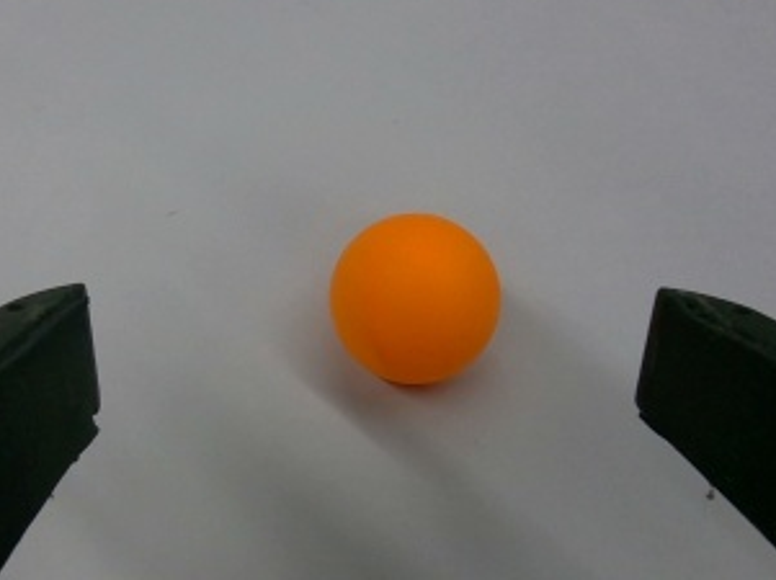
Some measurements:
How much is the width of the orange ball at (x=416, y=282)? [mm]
roughly 38 mm
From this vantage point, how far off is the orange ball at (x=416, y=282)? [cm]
roughly 11.9 cm
